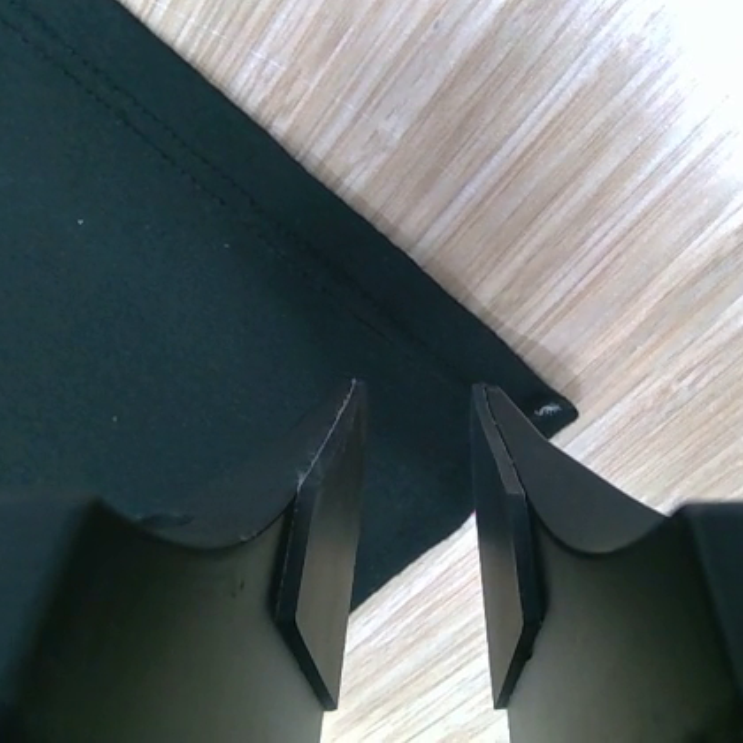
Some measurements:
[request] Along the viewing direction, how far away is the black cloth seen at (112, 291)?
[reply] about 185 mm
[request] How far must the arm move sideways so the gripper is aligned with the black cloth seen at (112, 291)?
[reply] left 82 mm
